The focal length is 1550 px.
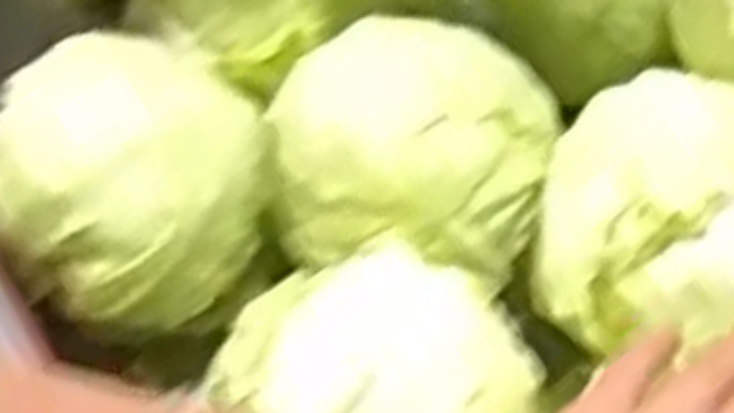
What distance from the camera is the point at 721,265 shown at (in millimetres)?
559

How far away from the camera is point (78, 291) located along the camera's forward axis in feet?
1.868

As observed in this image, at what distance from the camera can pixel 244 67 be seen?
2.130 feet

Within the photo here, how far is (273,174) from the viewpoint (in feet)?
1.962

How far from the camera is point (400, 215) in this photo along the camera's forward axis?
0.577 metres

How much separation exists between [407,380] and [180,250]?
10.6 centimetres

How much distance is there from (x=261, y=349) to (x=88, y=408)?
0.632 feet

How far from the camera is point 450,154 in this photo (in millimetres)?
577

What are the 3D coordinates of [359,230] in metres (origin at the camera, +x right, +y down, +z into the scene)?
(-0.003, 0.009, 0.581)

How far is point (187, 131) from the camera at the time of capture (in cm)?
57.4

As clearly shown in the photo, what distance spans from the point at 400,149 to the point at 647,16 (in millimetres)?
141

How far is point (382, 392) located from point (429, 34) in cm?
16.1

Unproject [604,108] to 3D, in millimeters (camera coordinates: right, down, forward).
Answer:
(91, -38, 592)

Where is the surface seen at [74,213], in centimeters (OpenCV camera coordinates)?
(-10.4, 0.3, 56.0)

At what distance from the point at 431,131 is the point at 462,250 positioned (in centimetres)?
4.7

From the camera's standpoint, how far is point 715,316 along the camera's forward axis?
0.551 metres

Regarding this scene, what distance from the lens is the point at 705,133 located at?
580 millimetres

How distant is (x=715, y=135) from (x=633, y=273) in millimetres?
66
